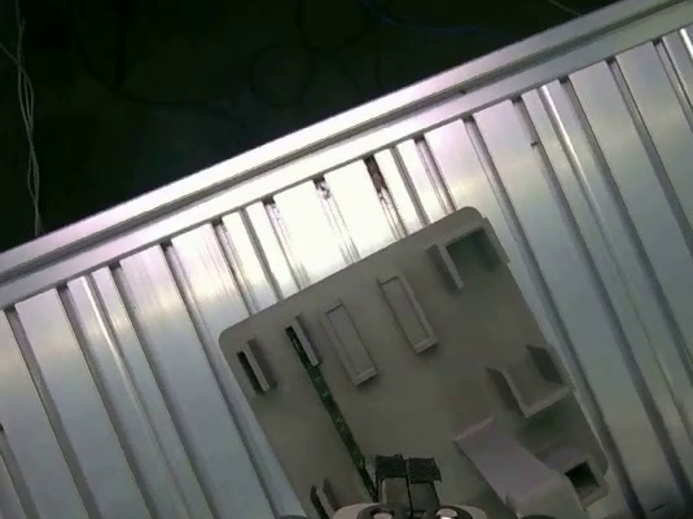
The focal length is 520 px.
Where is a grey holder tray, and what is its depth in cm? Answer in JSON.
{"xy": [429, 351], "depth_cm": 36.1}
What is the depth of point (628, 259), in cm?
37.8
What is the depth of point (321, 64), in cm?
118.1
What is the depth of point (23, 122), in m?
1.164
